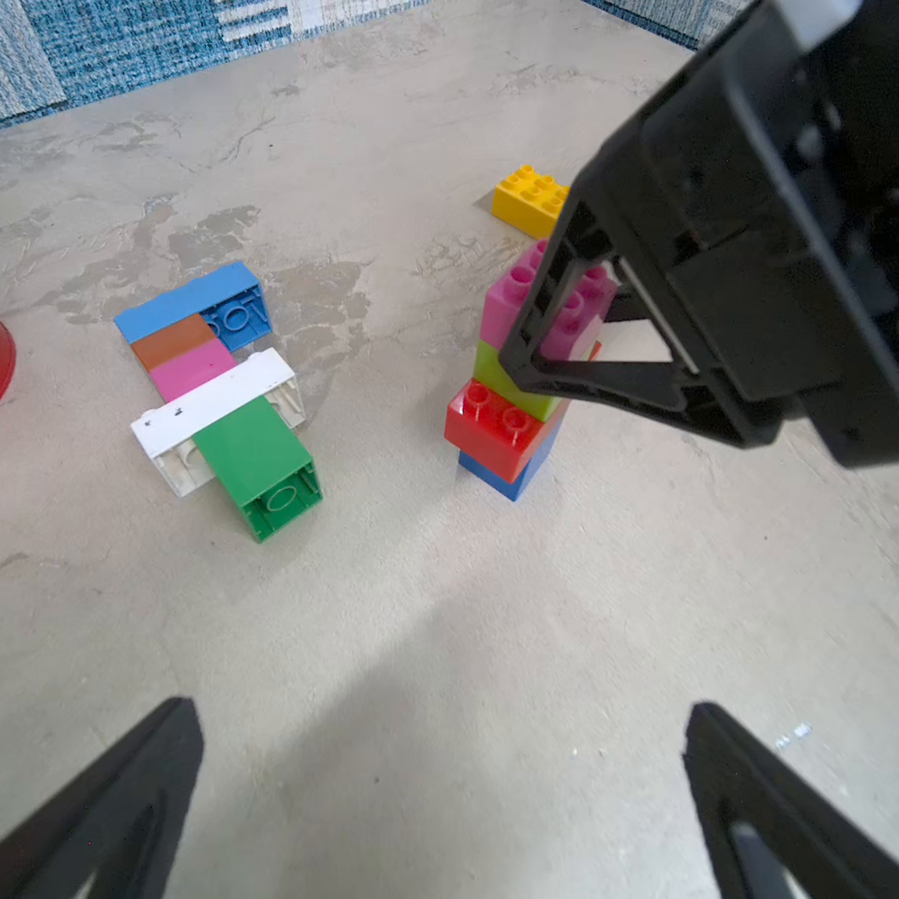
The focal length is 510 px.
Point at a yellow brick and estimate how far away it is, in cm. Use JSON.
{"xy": [529, 196], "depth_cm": 31.8}
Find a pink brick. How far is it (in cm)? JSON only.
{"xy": [207, 360], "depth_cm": 21.5}
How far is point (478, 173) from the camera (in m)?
0.36
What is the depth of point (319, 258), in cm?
30.2
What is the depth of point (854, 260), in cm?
8.0
